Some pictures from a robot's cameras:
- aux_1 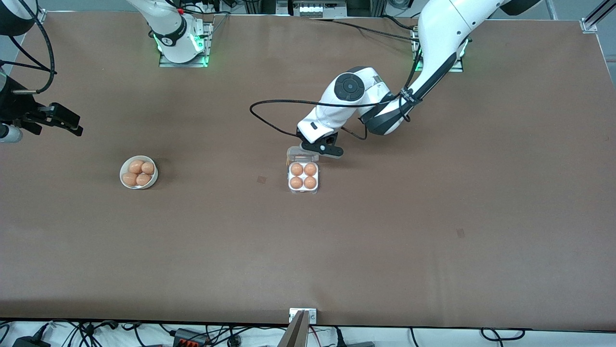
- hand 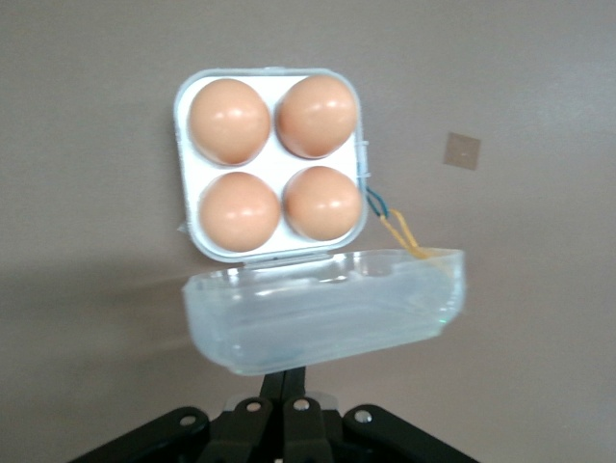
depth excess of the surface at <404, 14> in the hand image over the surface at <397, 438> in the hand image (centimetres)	14.8
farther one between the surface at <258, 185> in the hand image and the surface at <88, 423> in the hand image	surface at <88, 423> in the hand image
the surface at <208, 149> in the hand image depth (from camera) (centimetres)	18.3
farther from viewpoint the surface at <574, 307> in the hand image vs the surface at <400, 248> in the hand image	surface at <574, 307> in the hand image
